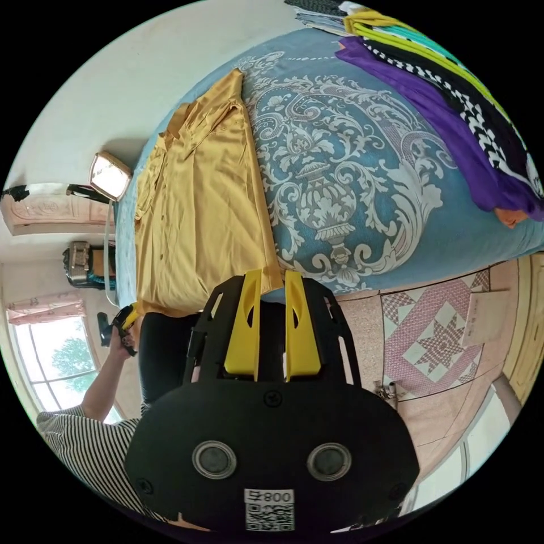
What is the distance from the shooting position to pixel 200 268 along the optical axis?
29.5 centimetres

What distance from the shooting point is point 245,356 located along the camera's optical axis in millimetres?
64

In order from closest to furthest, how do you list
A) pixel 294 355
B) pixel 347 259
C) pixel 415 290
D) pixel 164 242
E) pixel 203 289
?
pixel 294 355
pixel 347 259
pixel 203 289
pixel 164 242
pixel 415 290

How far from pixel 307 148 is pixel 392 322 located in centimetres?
78.3

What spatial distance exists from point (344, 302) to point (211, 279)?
2.144 ft

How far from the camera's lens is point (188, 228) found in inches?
12.56

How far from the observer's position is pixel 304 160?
0.189 meters

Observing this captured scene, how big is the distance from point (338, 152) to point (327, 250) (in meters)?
0.138

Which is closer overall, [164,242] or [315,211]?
[315,211]

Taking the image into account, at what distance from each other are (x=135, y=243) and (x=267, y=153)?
0.687 metres

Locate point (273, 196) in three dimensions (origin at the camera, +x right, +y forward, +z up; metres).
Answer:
(-0.002, 0.216, 0.119)

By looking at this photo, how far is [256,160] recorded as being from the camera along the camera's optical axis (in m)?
0.226

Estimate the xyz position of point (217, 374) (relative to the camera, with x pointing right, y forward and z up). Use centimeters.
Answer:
(-2.3, 5.6, -3.9)

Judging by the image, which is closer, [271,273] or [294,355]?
[294,355]

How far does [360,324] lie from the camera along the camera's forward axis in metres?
0.698

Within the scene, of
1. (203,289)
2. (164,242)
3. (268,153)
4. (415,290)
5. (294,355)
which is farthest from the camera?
(415,290)

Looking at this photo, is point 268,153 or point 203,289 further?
point 203,289

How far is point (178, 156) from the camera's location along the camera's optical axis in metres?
0.367

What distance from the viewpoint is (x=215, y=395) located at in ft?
0.145

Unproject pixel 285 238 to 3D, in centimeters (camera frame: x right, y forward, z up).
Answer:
(1.5, 20.8, 5.2)

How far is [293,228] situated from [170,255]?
0.338 meters

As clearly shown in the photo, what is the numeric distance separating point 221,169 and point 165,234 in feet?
0.824

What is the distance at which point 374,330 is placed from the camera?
665mm
